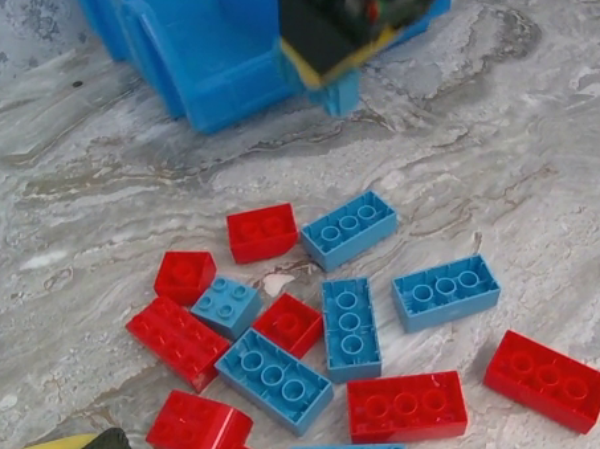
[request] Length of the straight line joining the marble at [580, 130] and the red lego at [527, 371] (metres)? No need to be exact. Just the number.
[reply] 0.26
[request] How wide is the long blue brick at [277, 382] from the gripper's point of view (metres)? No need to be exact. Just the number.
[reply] 0.03
